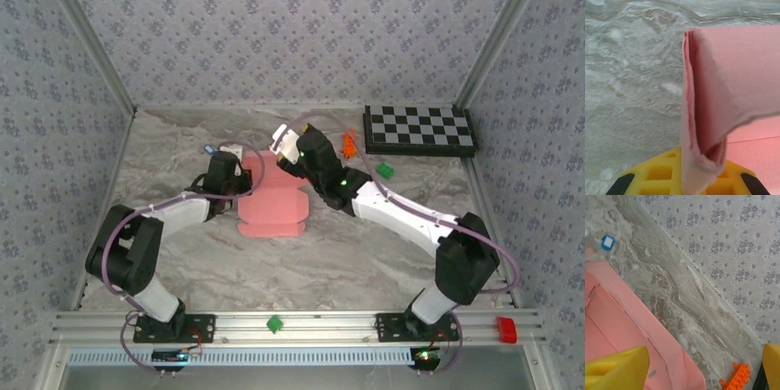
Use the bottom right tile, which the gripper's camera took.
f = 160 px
Prompt: lateral offset of the orange toy brick seen at [736, 380] from the gripper fingers in centimeters?
Response: Roughly 7.5 cm right.

Prompt: Tell me whether the orange toy brick seen at [736, 380] is above or below the gripper axis in the wrist view, and how far. [centimeters]
Response: It's 27.2 cm down.

Prompt: would 7 cm of forward travel leave the gripper short of the orange toy brick seen at [736, 380]
Response: yep

